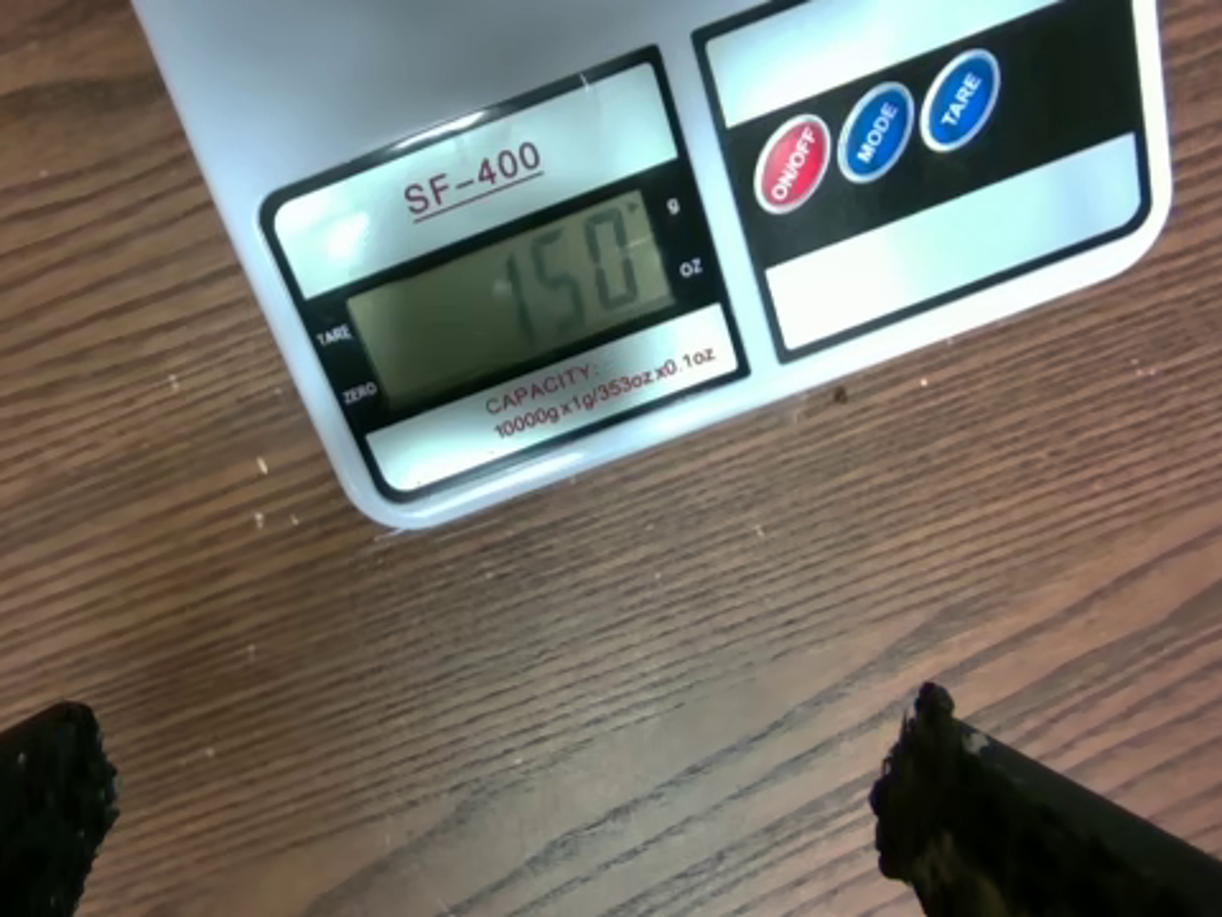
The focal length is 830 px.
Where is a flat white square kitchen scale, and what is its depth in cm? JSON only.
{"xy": [538, 281], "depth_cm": 13.8}
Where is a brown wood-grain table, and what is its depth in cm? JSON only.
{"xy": [6, 383], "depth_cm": 15.6}
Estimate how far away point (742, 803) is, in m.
0.177
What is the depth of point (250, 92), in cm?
12.7
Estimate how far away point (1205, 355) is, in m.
0.162
